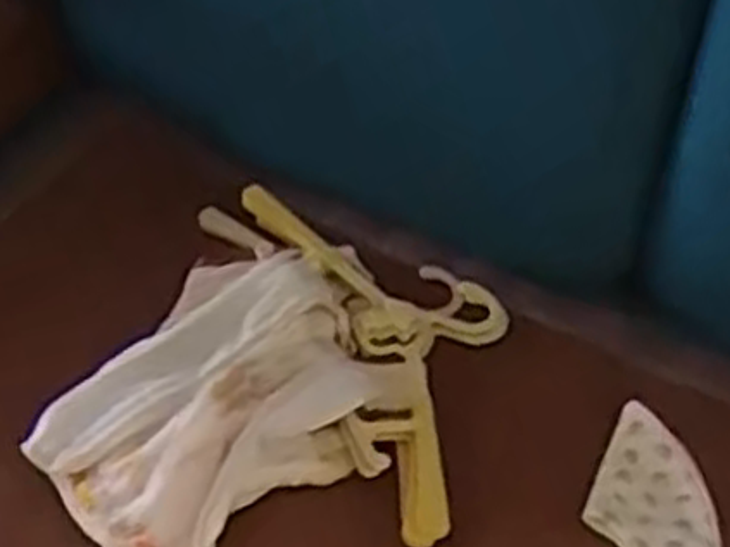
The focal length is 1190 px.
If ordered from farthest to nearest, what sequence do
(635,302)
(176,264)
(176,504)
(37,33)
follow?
(176,264), (635,302), (37,33), (176,504)

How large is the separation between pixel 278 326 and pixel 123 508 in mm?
145

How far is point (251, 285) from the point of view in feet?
2.503

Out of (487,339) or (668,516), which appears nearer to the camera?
(668,516)

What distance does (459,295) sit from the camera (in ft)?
2.659

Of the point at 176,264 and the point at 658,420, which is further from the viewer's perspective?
the point at 176,264

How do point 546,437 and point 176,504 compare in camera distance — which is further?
point 546,437

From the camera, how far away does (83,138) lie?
2.781 ft

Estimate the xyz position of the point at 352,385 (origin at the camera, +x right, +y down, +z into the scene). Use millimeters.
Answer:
(-7, 70, 739)

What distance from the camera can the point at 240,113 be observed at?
898 mm

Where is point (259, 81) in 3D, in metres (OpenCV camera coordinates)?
(-0.074, -0.135, 0.852)

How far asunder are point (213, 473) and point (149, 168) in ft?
0.973

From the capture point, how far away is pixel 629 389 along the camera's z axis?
2.595 feet

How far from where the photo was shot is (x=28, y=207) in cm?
83.1

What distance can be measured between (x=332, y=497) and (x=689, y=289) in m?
0.292

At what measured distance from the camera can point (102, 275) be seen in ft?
2.999

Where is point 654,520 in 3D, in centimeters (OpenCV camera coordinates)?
(17.9, 15.2, 72.5)

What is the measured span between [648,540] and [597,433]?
0.079m

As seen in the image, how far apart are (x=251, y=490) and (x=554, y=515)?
187mm

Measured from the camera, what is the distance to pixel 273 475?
71.8 centimetres

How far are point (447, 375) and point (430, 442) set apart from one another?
5.4 cm

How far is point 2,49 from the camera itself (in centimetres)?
74.9

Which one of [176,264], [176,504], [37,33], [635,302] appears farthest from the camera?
[176,264]
